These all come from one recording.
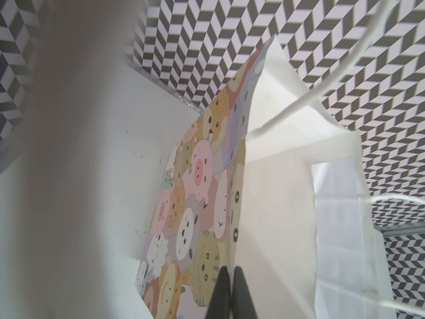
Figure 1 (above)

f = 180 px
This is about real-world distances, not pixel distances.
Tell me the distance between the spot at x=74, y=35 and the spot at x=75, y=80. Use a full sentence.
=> The spot at x=75, y=80 lies at a distance from the spot at x=74, y=35 of about 8.2cm.
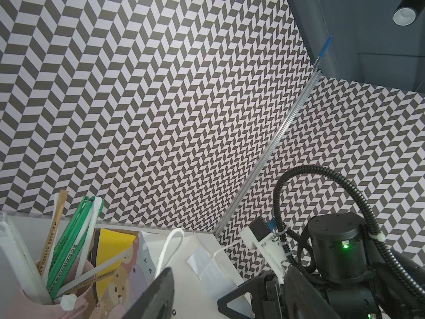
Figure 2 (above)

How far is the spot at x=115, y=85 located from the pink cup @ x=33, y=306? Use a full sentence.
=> Going straight from the spot at x=115, y=85 to the pink cup @ x=33, y=306 covers 45.0cm.
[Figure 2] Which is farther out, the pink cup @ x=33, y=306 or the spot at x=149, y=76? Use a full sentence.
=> Ranking the pink cup @ x=33, y=306 and the spot at x=149, y=76 by depth, the farther comes out as the spot at x=149, y=76.
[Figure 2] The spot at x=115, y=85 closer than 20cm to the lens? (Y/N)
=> N.
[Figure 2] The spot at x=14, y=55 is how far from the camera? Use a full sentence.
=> The depth of the spot at x=14, y=55 is 41.0cm.
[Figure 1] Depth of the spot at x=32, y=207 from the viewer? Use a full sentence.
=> The z-distance from the camera to the spot at x=32, y=207 is 30.4cm.
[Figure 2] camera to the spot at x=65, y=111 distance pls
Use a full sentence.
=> Seen from the camera, the spot at x=65, y=111 lies at a depth of 47.7cm.
